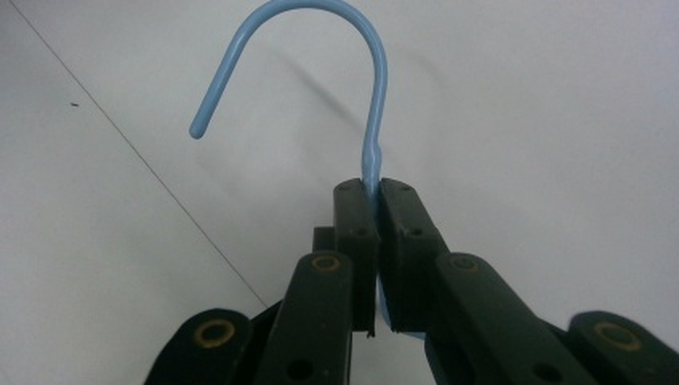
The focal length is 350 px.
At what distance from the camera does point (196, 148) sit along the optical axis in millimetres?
146

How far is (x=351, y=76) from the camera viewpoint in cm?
14.9

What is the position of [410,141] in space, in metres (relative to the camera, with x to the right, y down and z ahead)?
(0.030, -0.021, 0.145)

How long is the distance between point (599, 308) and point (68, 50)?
0.247 meters

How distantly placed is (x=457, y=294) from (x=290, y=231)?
8.9 centimetres

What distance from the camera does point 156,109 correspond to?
0.488ft

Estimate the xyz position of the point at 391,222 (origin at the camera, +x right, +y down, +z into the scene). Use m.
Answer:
(0.012, 0.007, 0.082)

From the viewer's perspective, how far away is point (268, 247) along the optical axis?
0.140 meters

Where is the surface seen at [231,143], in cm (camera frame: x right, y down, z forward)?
(-4.5, -2.0, 14.6)

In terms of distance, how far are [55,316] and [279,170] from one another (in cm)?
10.6

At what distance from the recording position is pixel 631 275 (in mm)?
135

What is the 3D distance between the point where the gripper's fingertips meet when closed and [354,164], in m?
0.036

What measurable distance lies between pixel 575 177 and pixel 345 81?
0.103 meters

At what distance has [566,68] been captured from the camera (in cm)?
14.8

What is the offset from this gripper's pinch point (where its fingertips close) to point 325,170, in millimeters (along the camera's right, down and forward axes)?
(-14, -15, 31)

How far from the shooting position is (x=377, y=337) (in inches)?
5.26

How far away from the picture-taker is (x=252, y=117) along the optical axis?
14.7 cm

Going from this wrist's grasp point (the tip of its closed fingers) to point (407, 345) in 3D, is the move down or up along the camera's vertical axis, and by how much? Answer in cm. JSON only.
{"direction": "down", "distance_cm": 5.2}

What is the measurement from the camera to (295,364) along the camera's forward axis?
0.155 feet

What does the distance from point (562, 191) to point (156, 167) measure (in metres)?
0.168

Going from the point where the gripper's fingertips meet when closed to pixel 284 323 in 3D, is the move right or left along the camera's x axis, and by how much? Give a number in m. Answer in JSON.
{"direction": "left", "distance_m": 0.017}

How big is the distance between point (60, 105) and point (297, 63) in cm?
10.4
